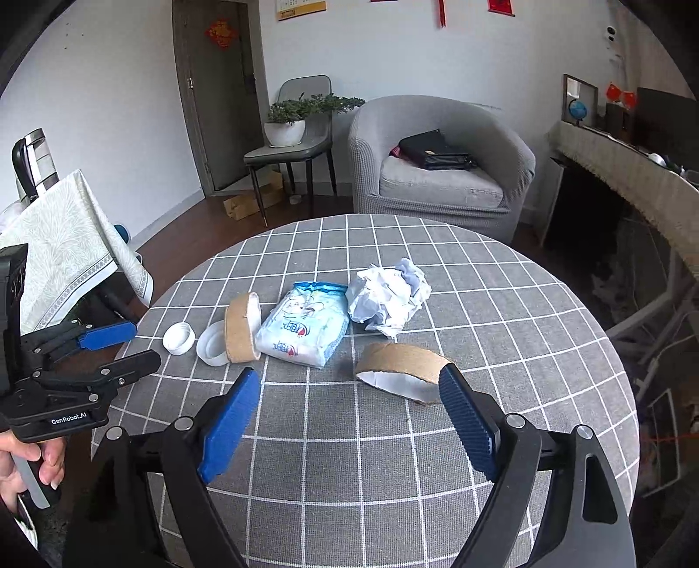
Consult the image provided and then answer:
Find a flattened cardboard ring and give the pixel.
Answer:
(404,372)

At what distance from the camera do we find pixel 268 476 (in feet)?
0.42

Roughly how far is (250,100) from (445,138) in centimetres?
210.8

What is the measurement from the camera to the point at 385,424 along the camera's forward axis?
0.494 feet

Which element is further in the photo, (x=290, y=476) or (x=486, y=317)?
(x=486, y=317)

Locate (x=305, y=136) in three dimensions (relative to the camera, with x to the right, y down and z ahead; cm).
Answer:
(-24.5, -88.9, 130.9)

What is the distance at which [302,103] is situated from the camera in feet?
3.49

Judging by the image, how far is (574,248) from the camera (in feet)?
3.51

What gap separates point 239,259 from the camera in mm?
292

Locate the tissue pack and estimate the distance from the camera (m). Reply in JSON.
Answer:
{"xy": [306, 332], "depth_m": 0.185}

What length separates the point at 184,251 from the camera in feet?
4.54

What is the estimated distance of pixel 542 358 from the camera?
16.8cm

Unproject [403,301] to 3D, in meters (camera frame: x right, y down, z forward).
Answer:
(0.040, 0.005, 0.193)

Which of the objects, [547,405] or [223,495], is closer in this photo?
[223,495]

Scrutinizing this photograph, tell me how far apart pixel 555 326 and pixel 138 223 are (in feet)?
7.37

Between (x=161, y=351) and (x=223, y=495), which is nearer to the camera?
(x=223, y=495)

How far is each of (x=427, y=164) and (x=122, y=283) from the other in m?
1.53

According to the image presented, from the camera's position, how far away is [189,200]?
1.92 m

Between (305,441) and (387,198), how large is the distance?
0.92 metres
